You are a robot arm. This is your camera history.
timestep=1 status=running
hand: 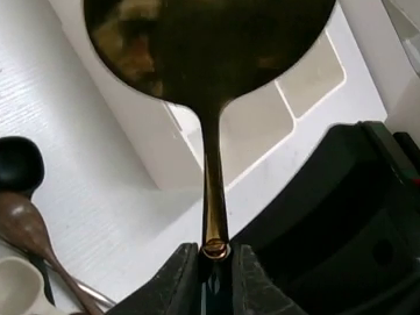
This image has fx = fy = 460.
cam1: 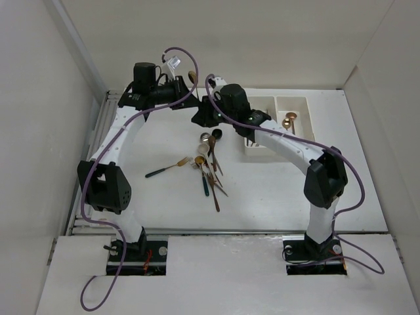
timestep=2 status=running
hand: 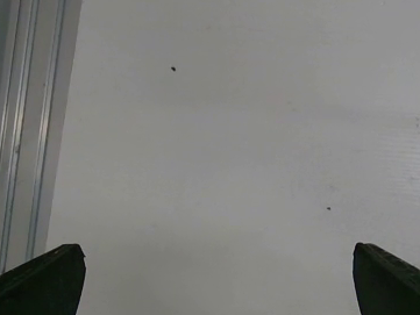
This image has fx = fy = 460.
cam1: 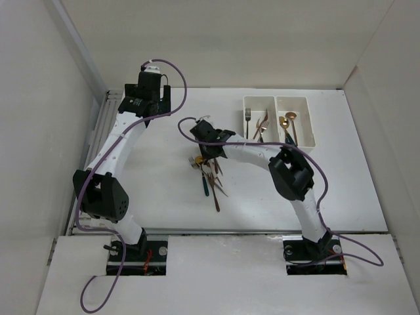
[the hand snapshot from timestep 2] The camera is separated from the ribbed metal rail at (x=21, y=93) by 47.0cm.
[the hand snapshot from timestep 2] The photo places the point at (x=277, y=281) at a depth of 36.1cm.
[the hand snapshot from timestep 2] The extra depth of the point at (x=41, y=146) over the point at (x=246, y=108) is 7.0cm.
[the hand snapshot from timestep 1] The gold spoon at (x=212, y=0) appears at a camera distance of 13.7cm.
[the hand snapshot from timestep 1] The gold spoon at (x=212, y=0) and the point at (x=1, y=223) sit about 27.5cm from each other.
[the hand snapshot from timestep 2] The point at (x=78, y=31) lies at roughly 43.9cm from the camera.
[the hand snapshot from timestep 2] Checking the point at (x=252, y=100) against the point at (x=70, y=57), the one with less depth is the point at (x=252, y=100).
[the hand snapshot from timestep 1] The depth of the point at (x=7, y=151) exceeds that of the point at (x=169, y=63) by 21.5cm.
